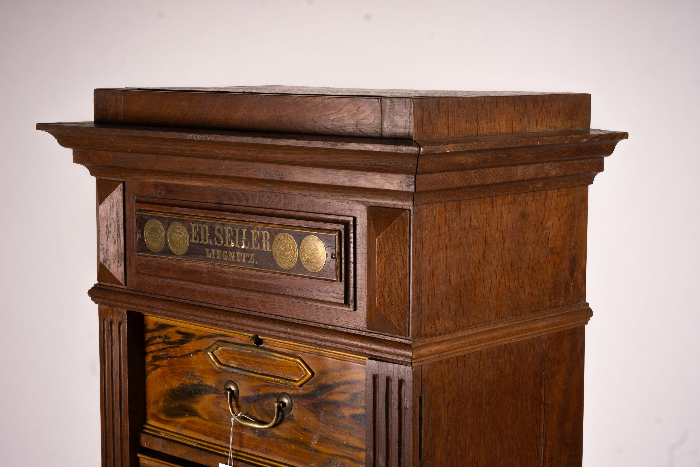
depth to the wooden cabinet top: 179 cm
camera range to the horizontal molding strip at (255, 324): 193 cm
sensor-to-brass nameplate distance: 194 cm
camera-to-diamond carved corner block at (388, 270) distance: 178 cm
